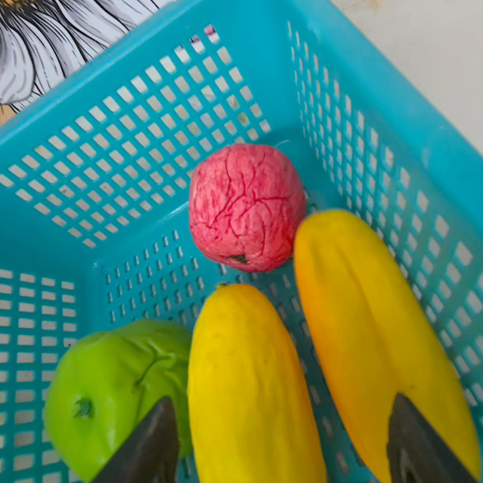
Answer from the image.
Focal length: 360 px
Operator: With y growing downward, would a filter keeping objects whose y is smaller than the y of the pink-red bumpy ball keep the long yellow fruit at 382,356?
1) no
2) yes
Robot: 1)
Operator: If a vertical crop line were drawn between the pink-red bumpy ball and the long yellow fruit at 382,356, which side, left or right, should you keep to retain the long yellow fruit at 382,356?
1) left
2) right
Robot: 2)
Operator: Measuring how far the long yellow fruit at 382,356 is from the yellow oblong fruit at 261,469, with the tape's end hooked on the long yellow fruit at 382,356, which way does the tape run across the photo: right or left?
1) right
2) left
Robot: 2)
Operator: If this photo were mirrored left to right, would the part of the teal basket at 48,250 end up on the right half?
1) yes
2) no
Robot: 1)
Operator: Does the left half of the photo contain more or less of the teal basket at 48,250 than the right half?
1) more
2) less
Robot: 1)
